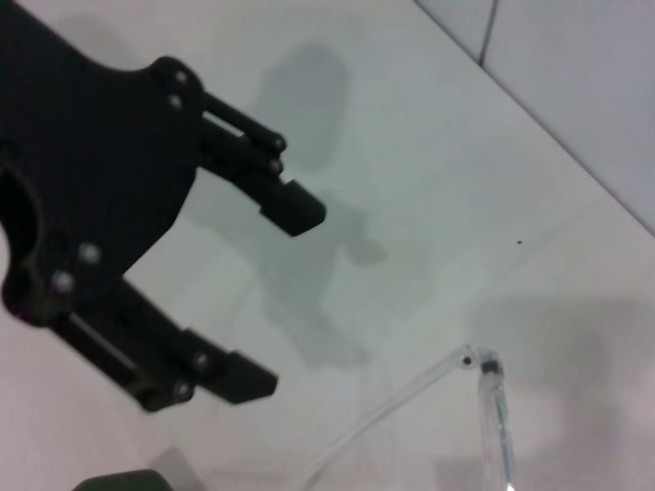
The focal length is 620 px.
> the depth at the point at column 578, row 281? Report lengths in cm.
Its depth is about 39.1 cm.
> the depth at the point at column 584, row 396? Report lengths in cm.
Its depth is about 35.8 cm.
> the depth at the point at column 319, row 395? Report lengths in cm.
Its depth is about 35.8 cm.
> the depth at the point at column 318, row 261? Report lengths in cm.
Its depth is about 39.7 cm.
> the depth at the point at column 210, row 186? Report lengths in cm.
Its depth is about 42.3 cm.
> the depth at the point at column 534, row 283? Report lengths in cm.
Its depth is about 39.0 cm.
